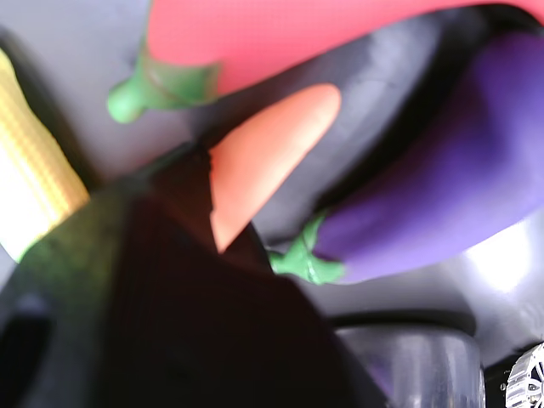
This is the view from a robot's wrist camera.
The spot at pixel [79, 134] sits 12.3cm from the camera.
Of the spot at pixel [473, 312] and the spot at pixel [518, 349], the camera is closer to the spot at pixel [473, 312].
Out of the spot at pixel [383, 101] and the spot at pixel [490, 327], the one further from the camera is the spot at pixel [490, 327].
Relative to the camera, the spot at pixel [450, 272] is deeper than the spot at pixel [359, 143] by 5.1cm.
